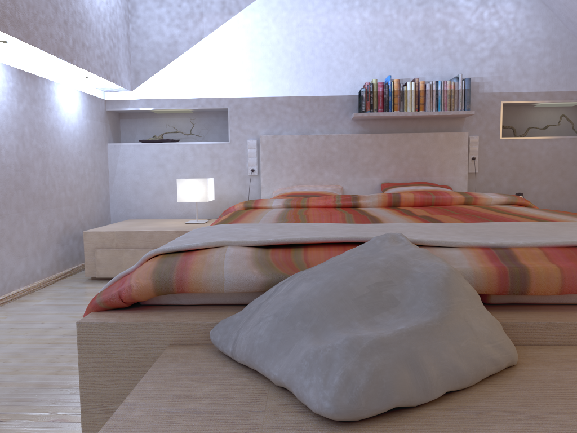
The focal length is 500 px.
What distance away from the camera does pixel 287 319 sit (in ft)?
3.15

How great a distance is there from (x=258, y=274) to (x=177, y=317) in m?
0.22

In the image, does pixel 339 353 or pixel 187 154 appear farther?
pixel 187 154

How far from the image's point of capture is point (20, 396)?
5.17 feet

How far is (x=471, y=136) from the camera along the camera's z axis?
4029 millimetres

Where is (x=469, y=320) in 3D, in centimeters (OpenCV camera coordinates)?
(34, 20, 95)

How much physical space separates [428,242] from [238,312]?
0.53 metres

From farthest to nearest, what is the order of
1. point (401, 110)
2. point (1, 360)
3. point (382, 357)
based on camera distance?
point (401, 110) → point (1, 360) → point (382, 357)

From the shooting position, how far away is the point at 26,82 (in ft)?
9.72

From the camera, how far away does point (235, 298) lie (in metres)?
1.26

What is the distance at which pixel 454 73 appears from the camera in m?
3.99

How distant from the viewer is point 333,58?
402cm

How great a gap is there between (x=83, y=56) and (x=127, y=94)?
89cm

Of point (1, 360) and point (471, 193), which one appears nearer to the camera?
point (1, 360)

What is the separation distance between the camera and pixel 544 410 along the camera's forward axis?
806 millimetres

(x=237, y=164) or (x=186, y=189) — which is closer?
(x=186, y=189)

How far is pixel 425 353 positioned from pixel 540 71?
384 centimetres

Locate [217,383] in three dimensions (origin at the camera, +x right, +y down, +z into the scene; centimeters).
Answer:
(-13, 31, 93)

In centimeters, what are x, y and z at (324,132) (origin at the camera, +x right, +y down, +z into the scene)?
(30, -68, 407)

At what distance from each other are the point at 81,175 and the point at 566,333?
3.39 meters

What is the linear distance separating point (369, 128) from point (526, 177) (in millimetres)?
1330

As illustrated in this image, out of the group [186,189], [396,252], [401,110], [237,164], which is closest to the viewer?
[396,252]

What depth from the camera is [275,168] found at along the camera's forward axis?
4.02 m
